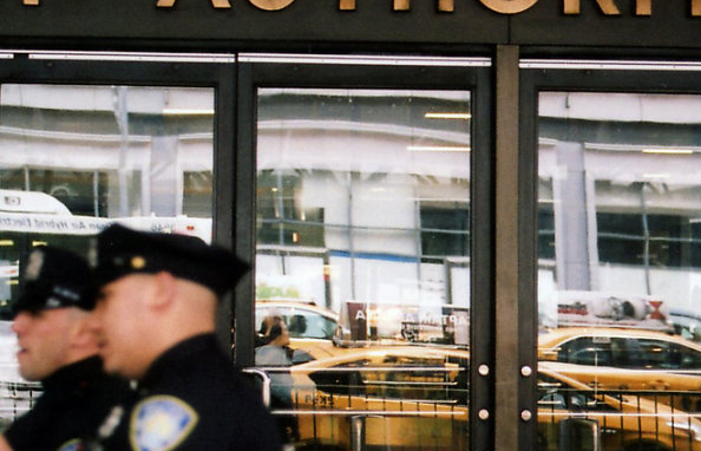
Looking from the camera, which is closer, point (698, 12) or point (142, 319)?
point (142, 319)

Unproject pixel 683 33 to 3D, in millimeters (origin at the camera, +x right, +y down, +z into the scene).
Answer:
(1575, -907, 5782)

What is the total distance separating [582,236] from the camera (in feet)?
19.1

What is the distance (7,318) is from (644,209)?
3058 millimetres

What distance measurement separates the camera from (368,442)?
5807 mm

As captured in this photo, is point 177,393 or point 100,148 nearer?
point 177,393

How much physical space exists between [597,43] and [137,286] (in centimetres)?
362

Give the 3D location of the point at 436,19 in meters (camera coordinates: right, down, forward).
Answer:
(0.40, -0.97, 5.71)

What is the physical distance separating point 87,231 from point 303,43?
1.35 metres

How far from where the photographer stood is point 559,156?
5.83 m

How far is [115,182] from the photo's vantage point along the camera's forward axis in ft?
18.8

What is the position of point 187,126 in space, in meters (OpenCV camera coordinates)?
(-0.77, -0.47, 5.75)

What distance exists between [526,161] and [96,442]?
347cm

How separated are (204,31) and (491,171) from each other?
1.50 metres

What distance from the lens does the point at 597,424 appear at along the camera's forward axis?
586 centimetres

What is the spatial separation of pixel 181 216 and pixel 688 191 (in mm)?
2429

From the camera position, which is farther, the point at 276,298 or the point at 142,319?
the point at 276,298

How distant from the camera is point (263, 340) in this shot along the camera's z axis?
571 cm

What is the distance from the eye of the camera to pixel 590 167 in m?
5.86

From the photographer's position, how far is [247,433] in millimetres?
2614

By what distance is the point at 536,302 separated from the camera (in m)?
5.73
